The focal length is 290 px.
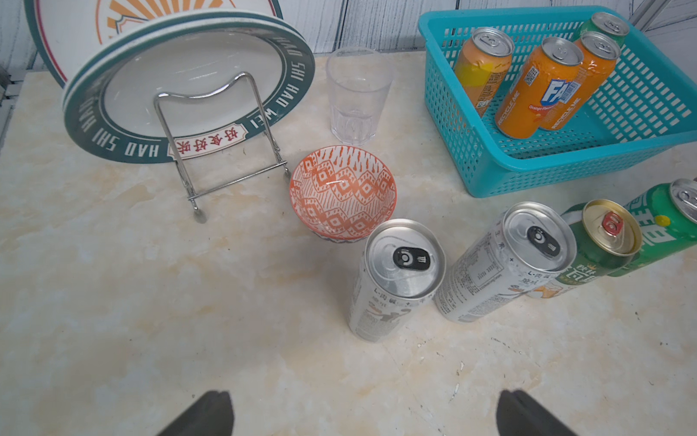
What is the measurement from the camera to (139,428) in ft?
0.793

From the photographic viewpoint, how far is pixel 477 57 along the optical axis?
353 millimetres

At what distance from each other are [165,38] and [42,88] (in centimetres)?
39.8

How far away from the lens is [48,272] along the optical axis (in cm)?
29.7

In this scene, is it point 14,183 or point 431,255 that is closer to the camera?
point 431,255

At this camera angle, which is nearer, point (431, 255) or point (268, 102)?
point (431, 255)

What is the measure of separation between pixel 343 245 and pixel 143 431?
23.9cm

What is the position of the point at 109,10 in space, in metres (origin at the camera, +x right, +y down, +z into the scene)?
(-0.189, -0.154, 0.245)

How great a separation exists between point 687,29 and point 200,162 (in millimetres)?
898

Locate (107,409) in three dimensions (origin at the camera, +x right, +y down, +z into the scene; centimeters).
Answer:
(-20.7, 15.4, 24.6)

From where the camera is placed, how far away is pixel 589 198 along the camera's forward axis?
40.8 cm

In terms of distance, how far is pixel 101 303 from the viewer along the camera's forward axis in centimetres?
28.7

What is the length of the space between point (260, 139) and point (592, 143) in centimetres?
51.4

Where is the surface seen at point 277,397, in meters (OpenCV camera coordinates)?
(-0.065, 0.155, 0.260)

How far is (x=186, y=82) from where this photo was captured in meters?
0.243

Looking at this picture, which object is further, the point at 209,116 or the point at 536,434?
the point at 209,116

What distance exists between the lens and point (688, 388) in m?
0.293

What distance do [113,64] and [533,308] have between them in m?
0.414

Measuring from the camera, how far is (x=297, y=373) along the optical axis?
10.66 inches

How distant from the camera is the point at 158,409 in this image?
0.816 ft

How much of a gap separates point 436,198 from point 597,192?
249mm

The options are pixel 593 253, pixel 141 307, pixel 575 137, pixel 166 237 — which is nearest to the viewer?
pixel 593 253

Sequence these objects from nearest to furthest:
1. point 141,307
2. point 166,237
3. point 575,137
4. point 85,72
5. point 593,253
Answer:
point 85,72, point 593,253, point 141,307, point 166,237, point 575,137
